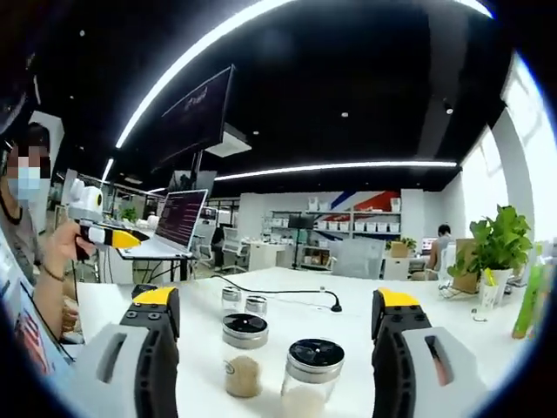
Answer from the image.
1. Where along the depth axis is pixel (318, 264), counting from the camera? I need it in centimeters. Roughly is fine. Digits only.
497
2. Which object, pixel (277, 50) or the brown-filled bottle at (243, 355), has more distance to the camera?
pixel (277, 50)
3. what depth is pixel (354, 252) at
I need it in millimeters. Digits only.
1469
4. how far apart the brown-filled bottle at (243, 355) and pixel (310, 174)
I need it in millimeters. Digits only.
5008
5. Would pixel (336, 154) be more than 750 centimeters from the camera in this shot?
no
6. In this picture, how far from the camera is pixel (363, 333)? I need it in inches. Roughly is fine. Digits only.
13
